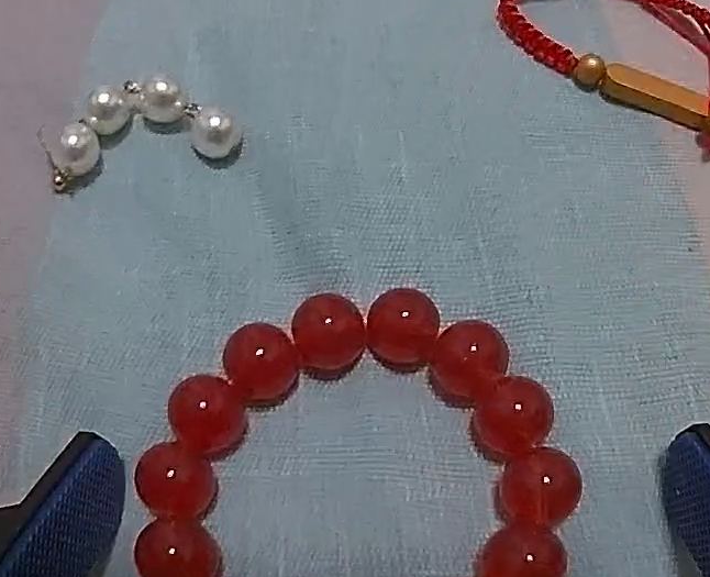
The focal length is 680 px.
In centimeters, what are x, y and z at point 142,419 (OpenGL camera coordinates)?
(-3.8, -2.3, -11.5)

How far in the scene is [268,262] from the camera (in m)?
0.132

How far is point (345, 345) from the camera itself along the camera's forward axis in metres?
0.121

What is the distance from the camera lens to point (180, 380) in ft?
0.390

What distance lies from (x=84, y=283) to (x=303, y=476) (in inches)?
2.36

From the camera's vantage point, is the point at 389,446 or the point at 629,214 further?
the point at 629,214

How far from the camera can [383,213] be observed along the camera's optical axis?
0.138 m

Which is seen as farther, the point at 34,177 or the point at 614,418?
the point at 34,177

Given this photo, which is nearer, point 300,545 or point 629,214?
point 300,545

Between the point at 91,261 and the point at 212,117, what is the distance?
0.042 metres

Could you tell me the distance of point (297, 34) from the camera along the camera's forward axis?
167 mm

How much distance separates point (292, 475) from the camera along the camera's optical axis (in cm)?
11.0

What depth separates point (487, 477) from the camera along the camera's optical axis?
4.29 inches

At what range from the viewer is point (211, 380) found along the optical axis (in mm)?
116

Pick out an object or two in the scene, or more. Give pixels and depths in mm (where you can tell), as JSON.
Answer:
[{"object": "striped bedspread", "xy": [376, 151], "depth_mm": 146}, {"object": "red bead bracelet", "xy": [359, 497]}]

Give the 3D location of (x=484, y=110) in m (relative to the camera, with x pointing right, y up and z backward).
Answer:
(0.030, 0.042, -0.152)

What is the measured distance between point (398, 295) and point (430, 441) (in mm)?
27

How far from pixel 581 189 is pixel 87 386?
109mm
